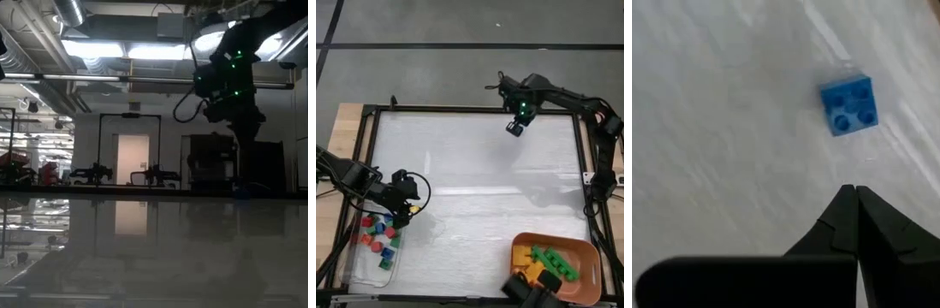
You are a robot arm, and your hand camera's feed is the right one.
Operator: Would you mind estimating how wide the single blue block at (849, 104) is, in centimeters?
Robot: 3.4 cm.
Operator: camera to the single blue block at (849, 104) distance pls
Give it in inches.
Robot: 7.5 in.
